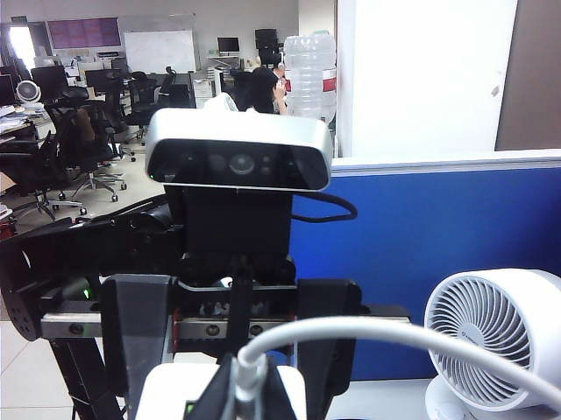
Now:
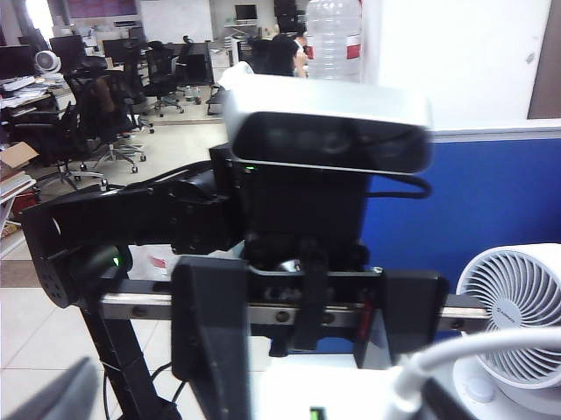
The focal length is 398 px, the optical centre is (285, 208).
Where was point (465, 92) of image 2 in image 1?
[435, 123]
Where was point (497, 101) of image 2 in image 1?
[465, 132]
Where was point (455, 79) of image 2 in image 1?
[425, 111]
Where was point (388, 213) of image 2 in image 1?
[357, 241]
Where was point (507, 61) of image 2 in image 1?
[474, 94]
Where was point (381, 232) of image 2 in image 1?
[351, 259]
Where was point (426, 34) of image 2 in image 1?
[396, 69]
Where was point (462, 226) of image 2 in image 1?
[427, 252]
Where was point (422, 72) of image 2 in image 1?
[394, 104]
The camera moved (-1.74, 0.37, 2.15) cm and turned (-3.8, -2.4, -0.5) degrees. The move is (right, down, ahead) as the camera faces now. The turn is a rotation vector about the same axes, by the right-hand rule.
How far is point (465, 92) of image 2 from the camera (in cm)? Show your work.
Same point in image 1: (435, 123)
Lens distortion: small
Without the rotation = (435, 123) rotated by (3.8, 2.4, 0.5) degrees = (458, 95)
Shift in x = 458 − 465 = -7 px, too small to triangulate
Estimated depth ≈ 154.7 cm
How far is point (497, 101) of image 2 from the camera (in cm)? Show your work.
Same point in image 1: (465, 132)
Lens distortion: small
Without the rotation = (465, 132) rotated by (3.8, 2.4, 0.5) degrees = (489, 104)
Shift in x = 489 − 497 = -8 px, too small to triangulate
Estimated depth ≈ 155.6 cm
